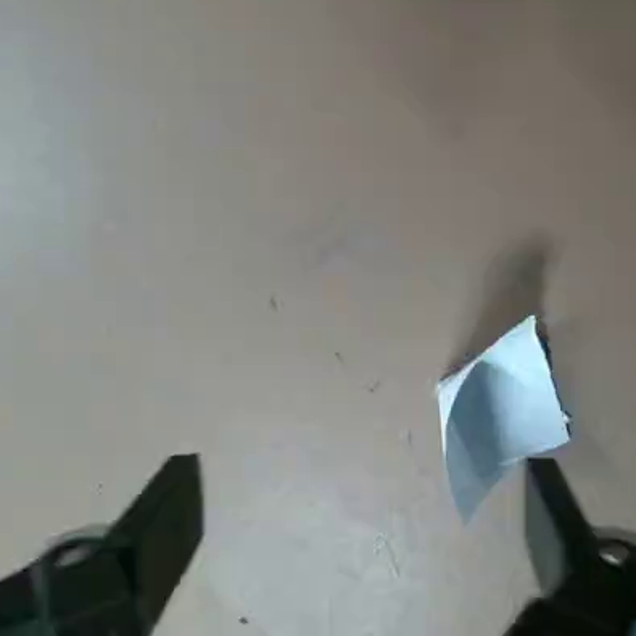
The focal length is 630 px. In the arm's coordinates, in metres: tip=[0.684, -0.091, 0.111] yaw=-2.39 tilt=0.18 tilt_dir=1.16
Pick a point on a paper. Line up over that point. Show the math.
Paper: at (501, 414)
Going straight down, the gripper lands at: (423, 337)
Error right in the image: about 0.032 m
Error up in the image: about -0.031 m
Image right, in the arm's axes = (cos(yaw), sin(yaw)) = (cos(-2.39), sin(-2.39)) = (-0.731, -0.683)
Image up, in the arm's axes = (-sin(yaw), cos(yaw)) = (0.683, -0.731)
Move = error right * image right + error up * image up = 0.032 * (-0.731, -0.683) + (-0.031) * (0.683, -0.731) = (-0.045, 0.001) m
New position = tip + move = (0.684, -0.091) + (-0.045, 0.001) = (0.639, -0.090) m
Length of the move = sqrt((-0.045)^2 + 0.001^2) = 0.045 m
Lined up before the move (within 0.02 m)? 0.045 >= 0.02, so no
